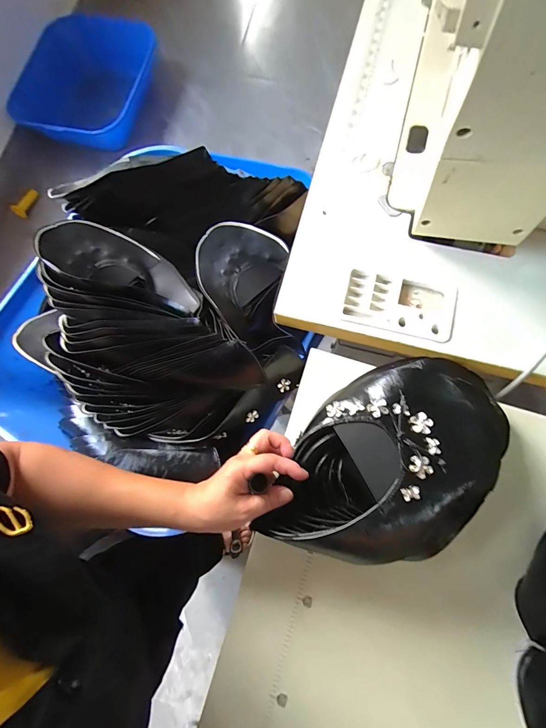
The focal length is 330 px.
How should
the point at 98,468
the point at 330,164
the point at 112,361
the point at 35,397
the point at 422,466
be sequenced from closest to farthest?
the point at 422,466 < the point at 98,468 < the point at 112,361 < the point at 330,164 < the point at 35,397

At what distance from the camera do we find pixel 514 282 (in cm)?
44.7

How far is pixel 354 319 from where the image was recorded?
44.6 centimetres

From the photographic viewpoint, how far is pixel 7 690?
17.1cm

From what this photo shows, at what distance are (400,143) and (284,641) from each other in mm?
678

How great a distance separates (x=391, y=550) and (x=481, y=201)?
388 mm

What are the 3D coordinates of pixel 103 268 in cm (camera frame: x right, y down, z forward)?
(-24.7, -13.9, 48.4)

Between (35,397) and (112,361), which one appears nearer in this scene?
(112,361)

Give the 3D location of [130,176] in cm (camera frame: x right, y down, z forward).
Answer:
(-21.3, -28.1, 49.7)

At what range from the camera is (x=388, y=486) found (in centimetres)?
31.6

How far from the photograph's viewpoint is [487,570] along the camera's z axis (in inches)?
15.13

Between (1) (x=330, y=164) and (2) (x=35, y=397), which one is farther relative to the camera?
(2) (x=35, y=397)

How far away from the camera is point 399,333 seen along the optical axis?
0.440 metres

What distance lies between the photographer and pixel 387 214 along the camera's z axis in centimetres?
47.9

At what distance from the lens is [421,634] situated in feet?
1.229

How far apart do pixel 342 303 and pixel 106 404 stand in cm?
34.8

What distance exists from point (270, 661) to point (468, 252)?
563mm

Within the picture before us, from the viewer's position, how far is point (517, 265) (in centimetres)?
44.9

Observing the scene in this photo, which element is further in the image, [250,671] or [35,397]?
[35,397]

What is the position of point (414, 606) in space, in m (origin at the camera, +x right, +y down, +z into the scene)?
(0.164, 0.281, 0.385)

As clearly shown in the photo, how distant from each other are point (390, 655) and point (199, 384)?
38.3cm

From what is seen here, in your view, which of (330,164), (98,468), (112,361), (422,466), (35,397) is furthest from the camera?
(35,397)

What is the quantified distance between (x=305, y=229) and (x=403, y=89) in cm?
28.5
